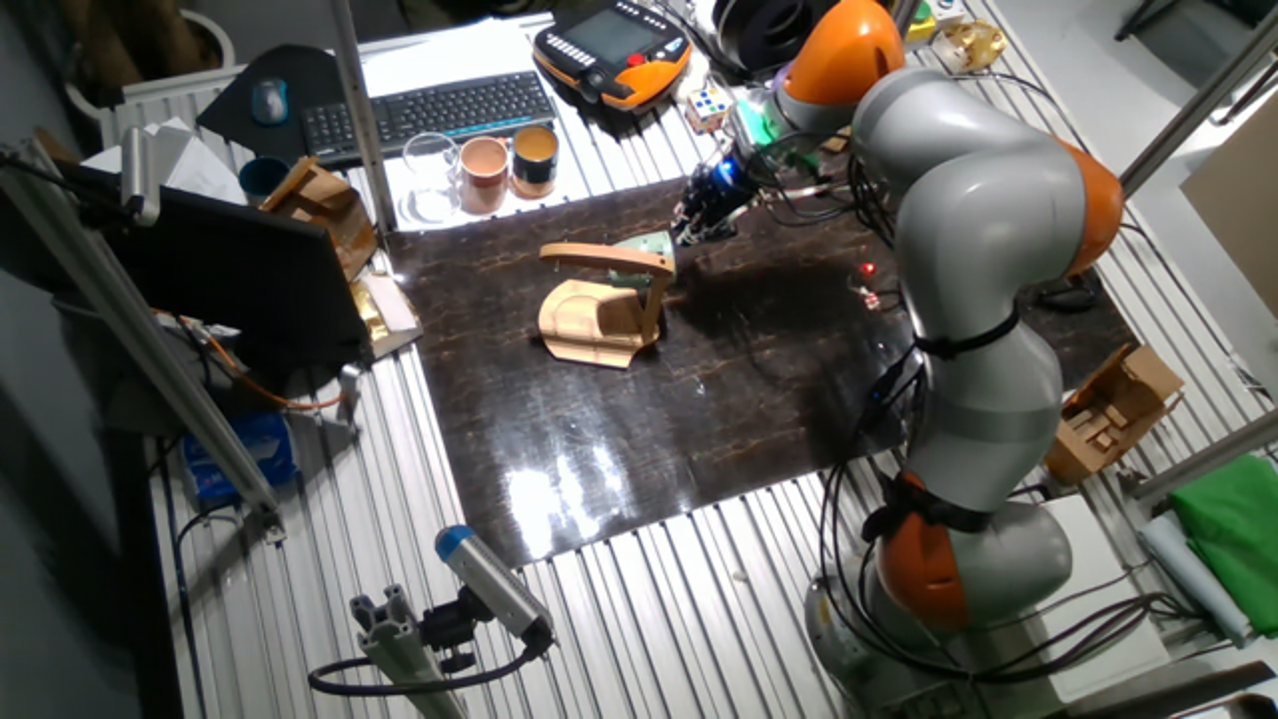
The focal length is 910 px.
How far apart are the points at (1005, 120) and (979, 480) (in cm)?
37.3
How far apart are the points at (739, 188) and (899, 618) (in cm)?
63.3
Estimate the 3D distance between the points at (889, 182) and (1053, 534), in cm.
42.9
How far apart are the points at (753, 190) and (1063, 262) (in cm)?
53.5
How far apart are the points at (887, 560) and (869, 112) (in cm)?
49.7
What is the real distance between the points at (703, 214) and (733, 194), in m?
0.07
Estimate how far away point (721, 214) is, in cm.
134.2
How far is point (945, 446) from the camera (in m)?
0.94
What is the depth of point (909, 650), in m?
1.14
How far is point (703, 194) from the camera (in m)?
1.37
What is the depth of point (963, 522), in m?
0.93
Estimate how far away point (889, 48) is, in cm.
112.7
